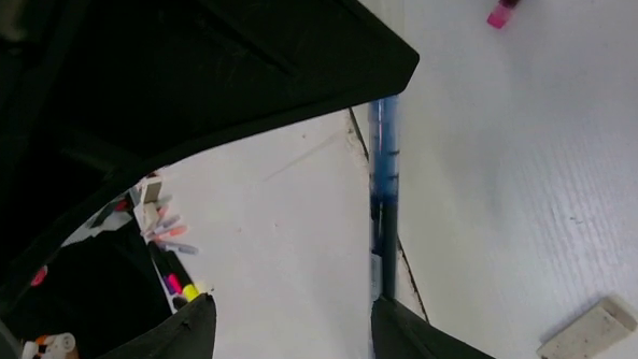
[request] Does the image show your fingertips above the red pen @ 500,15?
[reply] nope
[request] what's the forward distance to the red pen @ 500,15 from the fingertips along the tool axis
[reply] roughly 15.6 cm
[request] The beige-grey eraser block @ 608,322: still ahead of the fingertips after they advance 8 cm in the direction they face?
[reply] nope
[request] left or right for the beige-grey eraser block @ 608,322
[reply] right
